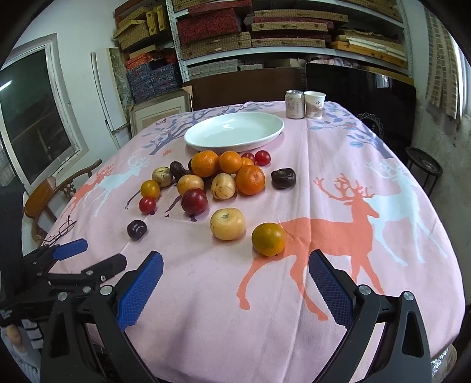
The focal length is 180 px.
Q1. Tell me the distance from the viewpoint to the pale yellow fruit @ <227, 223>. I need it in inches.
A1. Approximately 8.3 in.

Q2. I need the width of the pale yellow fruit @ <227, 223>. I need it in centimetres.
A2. 4.3 cm wide.

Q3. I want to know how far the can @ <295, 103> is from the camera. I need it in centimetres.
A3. It's 49.0 cm away.

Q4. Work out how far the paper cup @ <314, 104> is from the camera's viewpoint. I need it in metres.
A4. 0.469 m.

